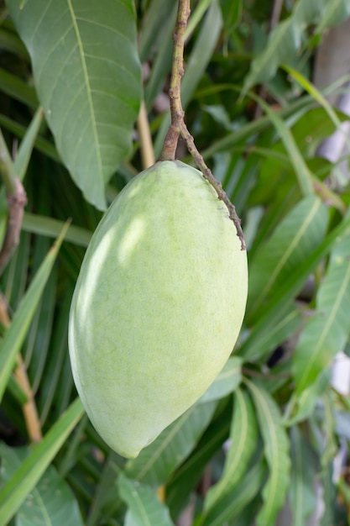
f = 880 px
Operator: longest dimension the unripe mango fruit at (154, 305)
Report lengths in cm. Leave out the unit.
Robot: 12.0
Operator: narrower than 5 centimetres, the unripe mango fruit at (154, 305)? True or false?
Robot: false
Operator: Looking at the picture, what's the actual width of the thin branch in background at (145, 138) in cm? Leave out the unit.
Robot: 0.9
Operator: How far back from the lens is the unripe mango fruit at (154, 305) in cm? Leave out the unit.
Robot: 35.2
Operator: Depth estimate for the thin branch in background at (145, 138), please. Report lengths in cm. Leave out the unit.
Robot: 67.0
